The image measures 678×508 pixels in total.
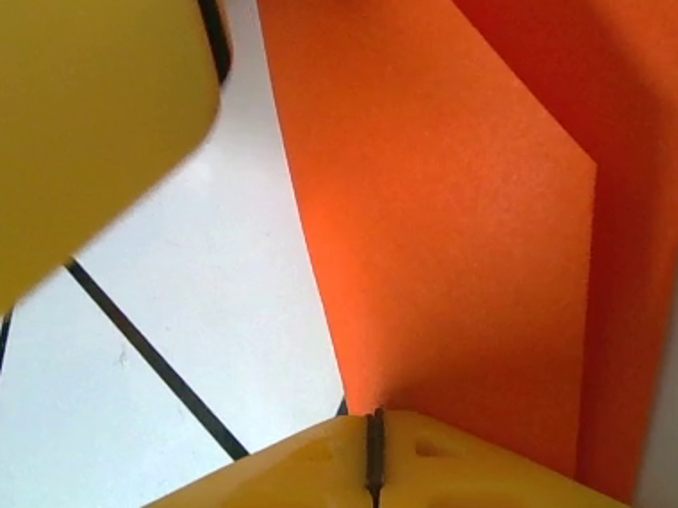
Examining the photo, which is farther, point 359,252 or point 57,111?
point 359,252

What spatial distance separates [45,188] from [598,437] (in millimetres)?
61

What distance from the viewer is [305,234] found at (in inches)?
3.93

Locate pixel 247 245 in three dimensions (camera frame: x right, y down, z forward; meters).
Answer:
(-0.015, -0.002, 0.115)

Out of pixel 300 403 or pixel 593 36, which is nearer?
pixel 593 36

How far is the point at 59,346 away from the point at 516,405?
0.381 ft

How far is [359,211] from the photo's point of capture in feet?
0.30

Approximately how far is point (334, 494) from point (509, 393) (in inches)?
0.91

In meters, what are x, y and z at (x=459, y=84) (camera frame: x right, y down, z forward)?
(0.014, -0.019, 0.078)

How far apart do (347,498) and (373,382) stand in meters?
0.02

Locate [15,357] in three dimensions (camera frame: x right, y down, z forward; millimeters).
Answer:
(-80, 25, 178)

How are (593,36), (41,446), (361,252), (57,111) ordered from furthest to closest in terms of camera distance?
(41,446) → (361,252) → (593,36) → (57,111)

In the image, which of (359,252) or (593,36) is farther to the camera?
(359,252)

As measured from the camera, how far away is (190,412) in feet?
0.43

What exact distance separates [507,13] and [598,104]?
15 millimetres

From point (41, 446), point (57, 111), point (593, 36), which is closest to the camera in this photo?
point (57, 111)

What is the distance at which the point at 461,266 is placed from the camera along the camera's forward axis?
8.2 cm

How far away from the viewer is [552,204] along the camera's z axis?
0.07 meters

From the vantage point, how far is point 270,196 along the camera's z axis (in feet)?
0.36

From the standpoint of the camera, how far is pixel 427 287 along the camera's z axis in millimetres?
85

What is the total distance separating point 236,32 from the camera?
0.11 metres

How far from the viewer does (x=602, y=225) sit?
7.3cm

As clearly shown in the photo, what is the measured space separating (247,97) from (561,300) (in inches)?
2.40
